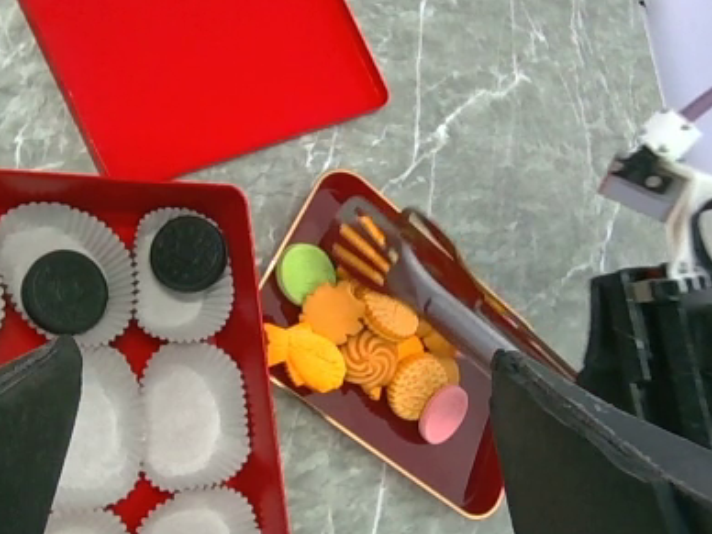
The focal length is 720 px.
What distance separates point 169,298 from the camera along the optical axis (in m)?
0.415

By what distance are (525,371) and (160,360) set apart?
0.994 ft

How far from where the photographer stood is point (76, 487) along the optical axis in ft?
1.152

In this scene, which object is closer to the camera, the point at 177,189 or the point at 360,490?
the point at 177,189

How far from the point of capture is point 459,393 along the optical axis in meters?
0.515

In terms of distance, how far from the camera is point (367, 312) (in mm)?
472

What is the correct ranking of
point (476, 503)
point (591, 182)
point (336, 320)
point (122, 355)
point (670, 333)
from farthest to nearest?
point (591, 182) → point (476, 503) → point (336, 320) → point (122, 355) → point (670, 333)

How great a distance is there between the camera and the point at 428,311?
45.2cm

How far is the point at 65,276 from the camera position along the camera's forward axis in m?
0.382

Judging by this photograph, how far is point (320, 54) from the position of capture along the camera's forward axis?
0.552 meters

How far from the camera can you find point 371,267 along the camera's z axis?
0.467 m

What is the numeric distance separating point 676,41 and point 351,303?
0.671 meters

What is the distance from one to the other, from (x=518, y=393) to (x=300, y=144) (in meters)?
0.413

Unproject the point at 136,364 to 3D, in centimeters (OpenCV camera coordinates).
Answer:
(-12.4, 5.5, 39.7)

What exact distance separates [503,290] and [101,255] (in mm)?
344

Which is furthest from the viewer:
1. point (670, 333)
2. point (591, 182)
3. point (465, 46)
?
point (591, 182)

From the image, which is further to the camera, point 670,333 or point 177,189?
point 177,189

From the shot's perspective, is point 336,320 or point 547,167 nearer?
point 336,320

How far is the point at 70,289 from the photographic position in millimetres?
381

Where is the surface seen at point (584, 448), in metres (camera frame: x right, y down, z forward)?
(0.031, 0.025, 0.099)

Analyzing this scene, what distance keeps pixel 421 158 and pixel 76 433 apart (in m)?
0.353

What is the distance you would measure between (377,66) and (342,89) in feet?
0.130

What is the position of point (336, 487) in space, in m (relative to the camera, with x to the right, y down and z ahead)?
(-0.013, 0.144, 0.468)
